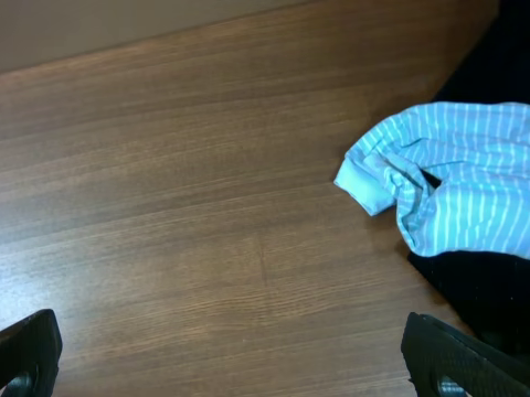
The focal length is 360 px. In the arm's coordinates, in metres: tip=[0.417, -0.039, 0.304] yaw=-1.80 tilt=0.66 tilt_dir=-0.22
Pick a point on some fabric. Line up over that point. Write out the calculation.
Fabric: at (509, 153)
Spot straight below the gripper: (242, 294)
Error right in the picture ≈ 0.254 m
Error up in the picture ≈ 0.132 m
Picture right, in the arm's axes = (cos(yaw), sin(yaw)) = (cos(-1.80), sin(-1.80)) = (-0.227, -0.974)
Picture up, in the arm's axes = (-sin(yaw), cos(yaw)) = (0.974, -0.227)
Move = error right × picture right + error up × picture up = 0.254 × (-0.227, -0.974) + 0.132 × (0.974, -0.227) = (0.071, -0.277) m
Goal = tip + move = (0.417, -0.039) + (0.071, -0.277) = (0.488, -0.316) m
Length of the move = √(0.071² + (-0.277)²) = 0.286 m
Lined up before moving (within 0.02 m)? 0.286 ≥ 0.02, so no
